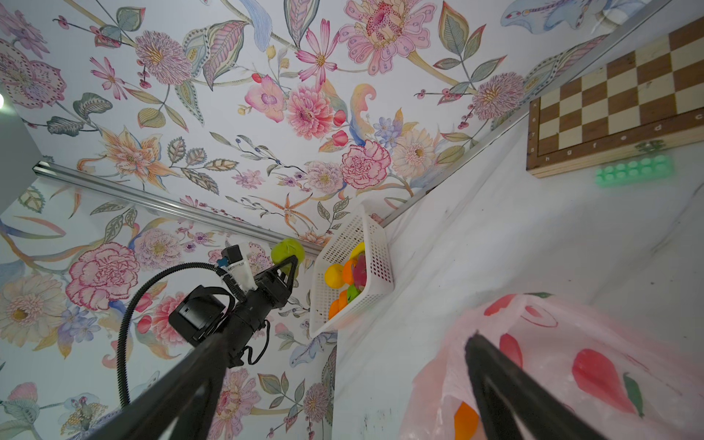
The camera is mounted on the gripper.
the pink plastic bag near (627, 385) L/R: Right
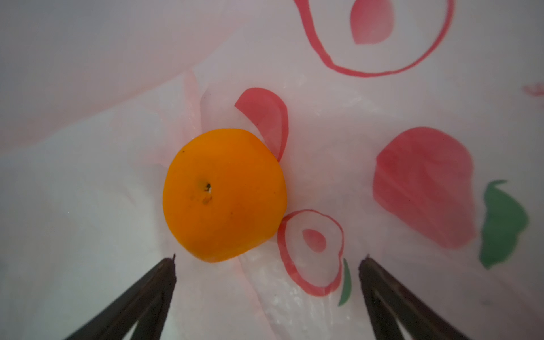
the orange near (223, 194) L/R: Left
